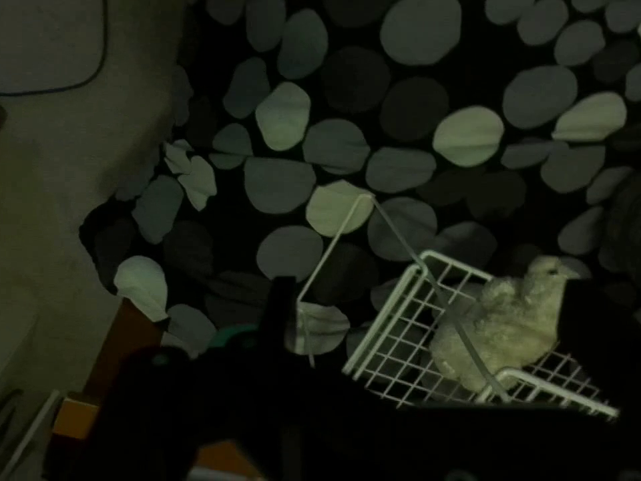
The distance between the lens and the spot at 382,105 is 58.4 centimeters.
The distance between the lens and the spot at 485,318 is 50.6 centimeters.
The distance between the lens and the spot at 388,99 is 58.1 centimeters.
